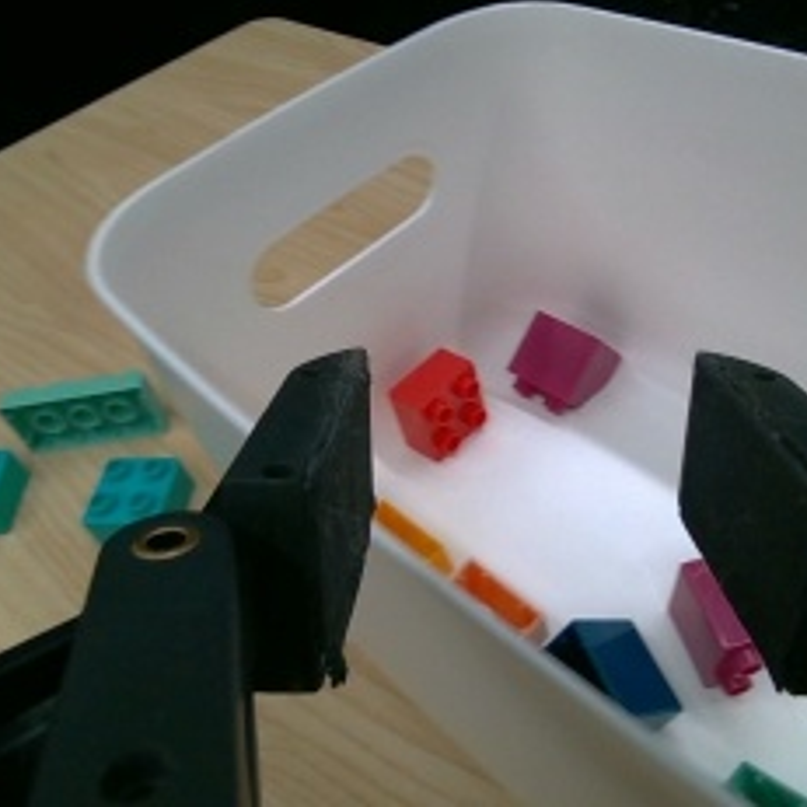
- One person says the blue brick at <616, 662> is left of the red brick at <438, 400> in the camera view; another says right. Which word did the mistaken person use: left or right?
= left
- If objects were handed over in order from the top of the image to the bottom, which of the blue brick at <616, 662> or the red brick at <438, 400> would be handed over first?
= the red brick
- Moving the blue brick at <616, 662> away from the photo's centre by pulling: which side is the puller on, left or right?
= right
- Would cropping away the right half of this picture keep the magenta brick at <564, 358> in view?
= no
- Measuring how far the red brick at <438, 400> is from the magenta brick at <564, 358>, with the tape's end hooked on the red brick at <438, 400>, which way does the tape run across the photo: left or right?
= right
